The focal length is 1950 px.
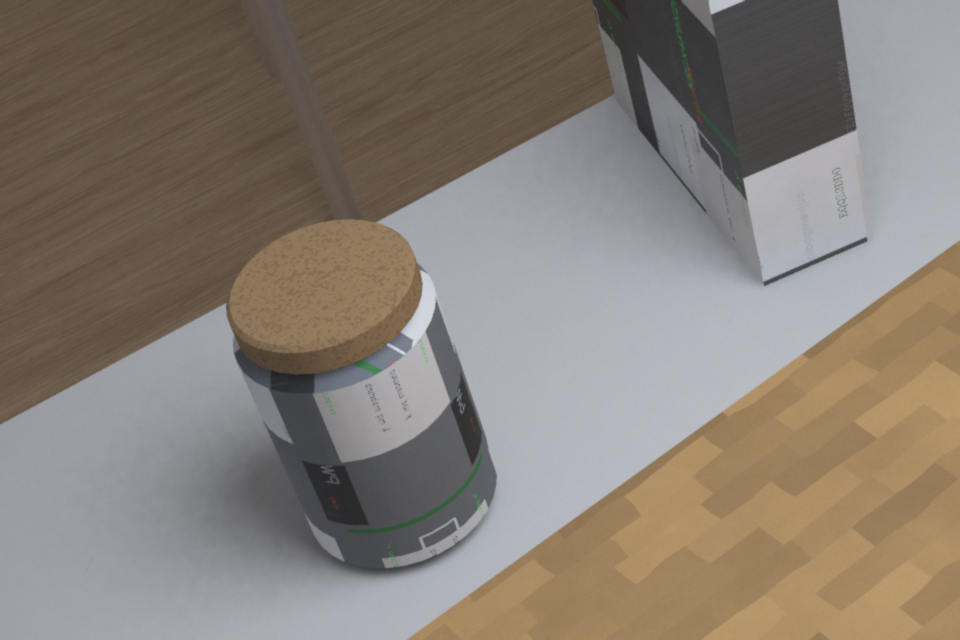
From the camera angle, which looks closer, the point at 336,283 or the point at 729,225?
the point at 336,283

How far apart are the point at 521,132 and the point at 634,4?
1226mm

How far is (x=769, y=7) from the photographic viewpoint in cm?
78.2

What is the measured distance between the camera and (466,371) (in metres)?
0.877

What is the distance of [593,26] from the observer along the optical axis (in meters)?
2.225

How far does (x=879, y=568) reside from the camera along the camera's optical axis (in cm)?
73.8

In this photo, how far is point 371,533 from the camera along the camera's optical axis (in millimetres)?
778

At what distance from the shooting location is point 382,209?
206.6 cm

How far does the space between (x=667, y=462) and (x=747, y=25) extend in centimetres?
18.1

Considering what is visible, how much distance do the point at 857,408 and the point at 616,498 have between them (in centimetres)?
10.6

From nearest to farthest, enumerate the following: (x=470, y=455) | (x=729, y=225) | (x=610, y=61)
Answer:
(x=470, y=455)
(x=729, y=225)
(x=610, y=61)

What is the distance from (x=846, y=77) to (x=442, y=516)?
0.249m

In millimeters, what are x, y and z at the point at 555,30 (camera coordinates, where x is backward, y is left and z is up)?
(-2238, -87, 333)

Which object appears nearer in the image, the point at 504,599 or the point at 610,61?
the point at 504,599

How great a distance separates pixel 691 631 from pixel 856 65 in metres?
0.358

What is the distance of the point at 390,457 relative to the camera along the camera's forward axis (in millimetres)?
752

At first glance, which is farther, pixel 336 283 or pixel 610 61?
pixel 610 61

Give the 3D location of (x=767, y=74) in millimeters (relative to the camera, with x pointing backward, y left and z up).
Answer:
(-801, -118, 101)

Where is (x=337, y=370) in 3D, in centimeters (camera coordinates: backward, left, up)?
(-72.5, 5.3, -1.9)

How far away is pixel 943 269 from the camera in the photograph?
85.0cm

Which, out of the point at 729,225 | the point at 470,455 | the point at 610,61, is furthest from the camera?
the point at 610,61

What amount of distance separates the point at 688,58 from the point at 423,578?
248 mm

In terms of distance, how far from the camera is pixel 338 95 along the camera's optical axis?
2.248 m
